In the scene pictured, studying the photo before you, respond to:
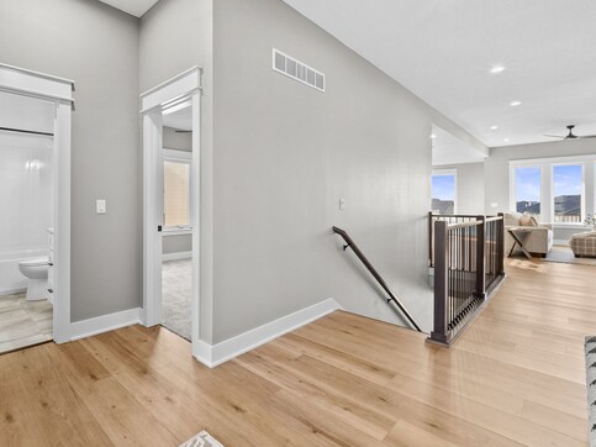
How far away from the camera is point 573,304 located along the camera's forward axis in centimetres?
429

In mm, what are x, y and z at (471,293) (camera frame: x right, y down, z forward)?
(2180, 872, 4391)

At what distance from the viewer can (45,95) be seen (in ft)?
8.04

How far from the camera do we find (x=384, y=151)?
4.61 m

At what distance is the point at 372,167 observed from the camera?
431cm

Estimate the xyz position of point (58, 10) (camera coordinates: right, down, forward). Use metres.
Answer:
(-1.96, -1.74, 2.52)

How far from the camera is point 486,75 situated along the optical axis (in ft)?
15.7

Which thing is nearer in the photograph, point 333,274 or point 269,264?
point 269,264

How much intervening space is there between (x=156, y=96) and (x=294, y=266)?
1938 millimetres

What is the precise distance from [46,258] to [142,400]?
3185mm

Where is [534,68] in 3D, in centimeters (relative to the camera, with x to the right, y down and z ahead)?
(312, -206, 454)

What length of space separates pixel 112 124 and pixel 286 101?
1601 mm

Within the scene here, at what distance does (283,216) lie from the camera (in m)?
2.89

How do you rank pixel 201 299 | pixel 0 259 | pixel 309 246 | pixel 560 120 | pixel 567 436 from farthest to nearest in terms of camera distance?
pixel 560 120
pixel 0 259
pixel 309 246
pixel 201 299
pixel 567 436

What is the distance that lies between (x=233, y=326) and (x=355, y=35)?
3187 millimetres

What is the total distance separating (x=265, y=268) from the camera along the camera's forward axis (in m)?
2.74

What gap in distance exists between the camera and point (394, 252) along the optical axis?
4.99 m

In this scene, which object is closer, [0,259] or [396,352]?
[396,352]

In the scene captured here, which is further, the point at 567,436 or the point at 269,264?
the point at 269,264

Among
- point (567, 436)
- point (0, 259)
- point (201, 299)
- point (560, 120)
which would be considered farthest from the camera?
point (560, 120)

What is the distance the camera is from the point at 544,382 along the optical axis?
7.31 ft

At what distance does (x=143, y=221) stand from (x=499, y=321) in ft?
11.9

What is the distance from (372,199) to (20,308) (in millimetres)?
4299
